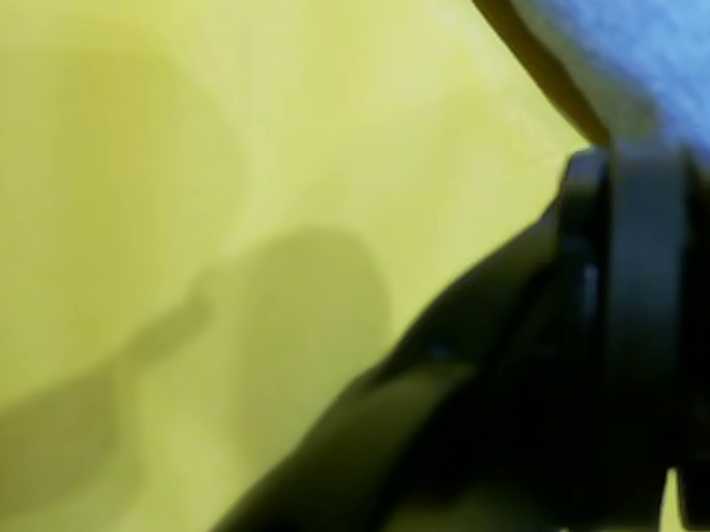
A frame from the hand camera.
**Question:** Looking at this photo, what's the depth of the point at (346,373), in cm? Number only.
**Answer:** 19.3

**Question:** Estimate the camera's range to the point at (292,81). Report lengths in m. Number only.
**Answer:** 0.201

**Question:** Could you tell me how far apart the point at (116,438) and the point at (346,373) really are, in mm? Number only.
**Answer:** 42

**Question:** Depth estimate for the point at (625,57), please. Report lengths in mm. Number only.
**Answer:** 214

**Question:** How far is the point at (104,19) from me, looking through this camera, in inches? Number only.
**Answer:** 7.6

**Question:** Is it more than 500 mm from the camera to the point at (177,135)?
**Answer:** no

